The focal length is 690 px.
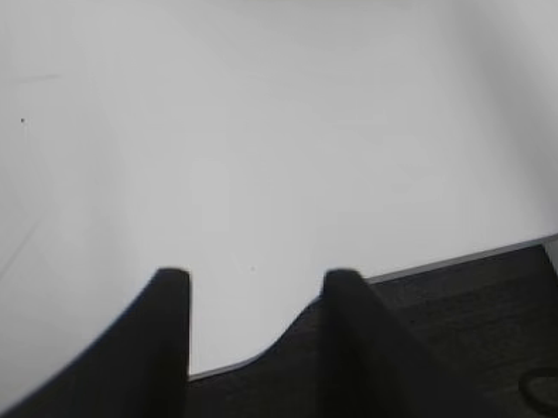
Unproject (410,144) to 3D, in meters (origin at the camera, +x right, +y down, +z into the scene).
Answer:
(0.076, -0.038, 0.408)

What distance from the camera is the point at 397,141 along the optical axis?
407 millimetres

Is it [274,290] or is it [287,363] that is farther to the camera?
[287,363]

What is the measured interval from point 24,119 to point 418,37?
0.809 ft

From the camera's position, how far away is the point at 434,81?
430mm

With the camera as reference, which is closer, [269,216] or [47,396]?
[47,396]

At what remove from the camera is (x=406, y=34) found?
442mm

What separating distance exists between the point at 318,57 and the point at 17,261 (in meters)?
0.211

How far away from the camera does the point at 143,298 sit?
10.4 cm

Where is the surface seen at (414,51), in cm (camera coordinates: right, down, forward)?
(8.6, -9.9, 43.7)

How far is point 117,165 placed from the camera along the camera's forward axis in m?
0.371

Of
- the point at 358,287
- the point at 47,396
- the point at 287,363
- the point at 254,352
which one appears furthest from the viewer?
the point at 287,363

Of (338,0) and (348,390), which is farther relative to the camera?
(338,0)

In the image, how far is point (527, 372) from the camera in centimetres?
116.3

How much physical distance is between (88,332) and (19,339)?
0.103 feet

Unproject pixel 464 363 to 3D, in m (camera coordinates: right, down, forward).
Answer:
(0.293, 0.243, 1.150)

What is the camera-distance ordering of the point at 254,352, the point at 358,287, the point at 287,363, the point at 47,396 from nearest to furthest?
the point at 47,396
the point at 358,287
the point at 254,352
the point at 287,363

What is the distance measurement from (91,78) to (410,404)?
0.347 m

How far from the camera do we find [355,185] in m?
0.390

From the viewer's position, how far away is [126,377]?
3.20 inches

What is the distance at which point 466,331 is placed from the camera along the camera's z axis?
3.847 feet

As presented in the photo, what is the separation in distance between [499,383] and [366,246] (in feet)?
2.837

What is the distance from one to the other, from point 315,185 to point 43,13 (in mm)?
192
